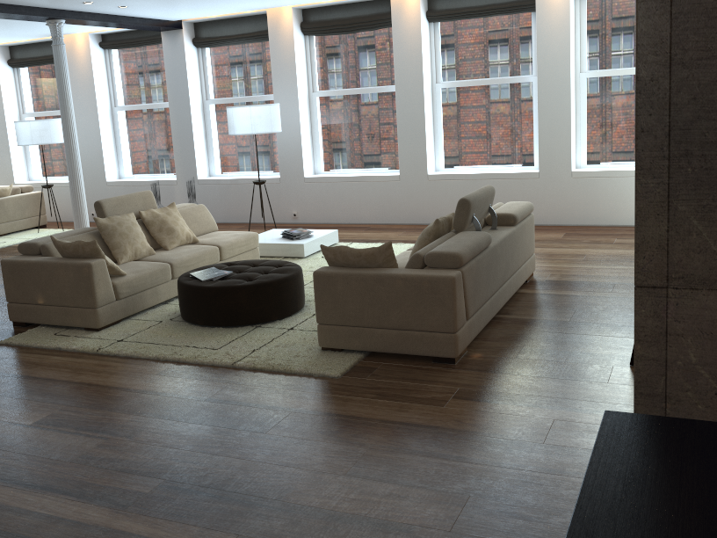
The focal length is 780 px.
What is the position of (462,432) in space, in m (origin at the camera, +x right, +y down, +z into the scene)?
(0.53, 0.84, 4.04)

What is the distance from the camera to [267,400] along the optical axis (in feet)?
15.2

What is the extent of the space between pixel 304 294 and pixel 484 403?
8.25ft

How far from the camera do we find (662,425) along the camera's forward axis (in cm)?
181

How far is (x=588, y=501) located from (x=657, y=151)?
57.1 inches

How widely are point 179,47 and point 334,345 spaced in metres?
7.56

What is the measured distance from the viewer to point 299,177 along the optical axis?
11062 millimetres

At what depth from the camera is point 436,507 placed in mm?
3328

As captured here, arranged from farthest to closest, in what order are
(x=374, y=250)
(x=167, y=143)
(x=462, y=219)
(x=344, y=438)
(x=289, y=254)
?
(x=167, y=143) > (x=289, y=254) > (x=462, y=219) > (x=374, y=250) > (x=344, y=438)

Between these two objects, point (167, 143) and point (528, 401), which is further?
point (167, 143)

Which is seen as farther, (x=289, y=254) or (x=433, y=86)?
(x=433, y=86)

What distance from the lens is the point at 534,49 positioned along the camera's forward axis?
976 cm

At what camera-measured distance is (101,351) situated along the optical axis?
5699mm

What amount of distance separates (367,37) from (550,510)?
845 cm

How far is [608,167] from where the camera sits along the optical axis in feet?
31.7

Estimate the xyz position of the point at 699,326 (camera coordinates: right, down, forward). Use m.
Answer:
(1.14, 0.19, 2.64)

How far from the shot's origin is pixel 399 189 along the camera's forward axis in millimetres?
10501

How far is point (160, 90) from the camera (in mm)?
12127

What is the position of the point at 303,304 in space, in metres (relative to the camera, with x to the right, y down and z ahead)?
(-0.46, 0.30, 6.51)

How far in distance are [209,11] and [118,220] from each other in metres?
4.41

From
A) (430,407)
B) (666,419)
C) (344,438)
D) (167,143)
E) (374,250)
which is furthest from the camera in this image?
(167,143)

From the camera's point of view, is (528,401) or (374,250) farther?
(374,250)

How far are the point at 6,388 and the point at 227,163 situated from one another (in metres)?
7.24
